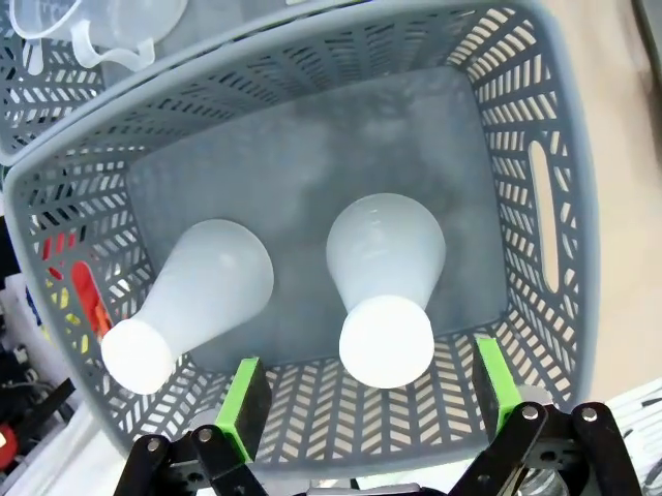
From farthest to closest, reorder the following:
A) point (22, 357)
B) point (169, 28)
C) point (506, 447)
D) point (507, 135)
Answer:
point (22, 357)
point (169, 28)
point (507, 135)
point (506, 447)

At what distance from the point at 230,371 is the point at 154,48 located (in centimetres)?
28.4

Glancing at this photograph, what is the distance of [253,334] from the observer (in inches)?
12.03

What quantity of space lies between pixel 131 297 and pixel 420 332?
0.758 feet

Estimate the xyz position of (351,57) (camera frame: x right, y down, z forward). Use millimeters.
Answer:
(9, -102, 176)

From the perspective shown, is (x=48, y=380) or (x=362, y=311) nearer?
(x=362, y=311)

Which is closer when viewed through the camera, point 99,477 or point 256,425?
point 256,425

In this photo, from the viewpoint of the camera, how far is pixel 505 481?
2.52 inches

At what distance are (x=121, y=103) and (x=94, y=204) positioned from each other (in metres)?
0.135

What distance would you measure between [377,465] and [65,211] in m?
0.257

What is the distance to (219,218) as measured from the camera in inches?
10.96

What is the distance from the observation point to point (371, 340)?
0.143 m

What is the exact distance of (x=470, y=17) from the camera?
134mm

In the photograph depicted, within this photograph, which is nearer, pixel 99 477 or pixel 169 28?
pixel 169 28

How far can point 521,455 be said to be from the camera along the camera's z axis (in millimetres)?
71

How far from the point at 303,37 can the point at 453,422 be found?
0.213 meters

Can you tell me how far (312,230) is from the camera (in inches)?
10.77

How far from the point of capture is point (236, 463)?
8.5cm

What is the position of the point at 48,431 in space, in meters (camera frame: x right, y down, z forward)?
(-1.409, 0.875, 1.310)

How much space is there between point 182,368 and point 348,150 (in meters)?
0.230

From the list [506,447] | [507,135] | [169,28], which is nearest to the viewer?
[506,447]

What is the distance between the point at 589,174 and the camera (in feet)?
0.421

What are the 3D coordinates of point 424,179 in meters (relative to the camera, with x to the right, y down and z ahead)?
(0.064, -0.053, 0.255)
